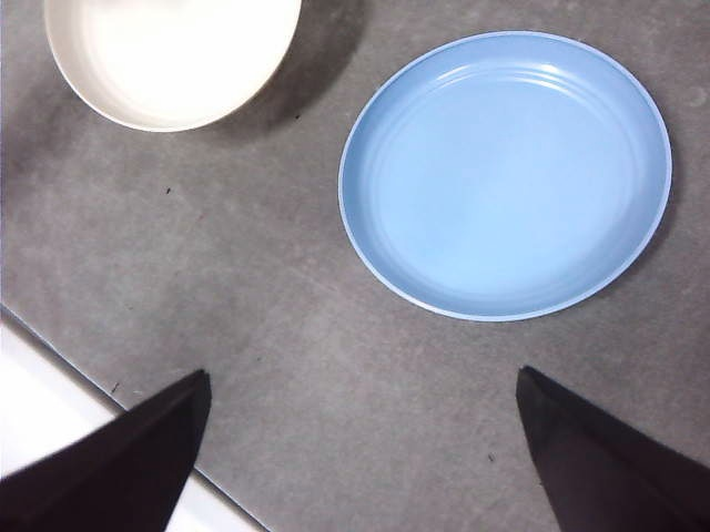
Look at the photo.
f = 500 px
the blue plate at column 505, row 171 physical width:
7.8 inches
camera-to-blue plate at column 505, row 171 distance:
13.0 inches
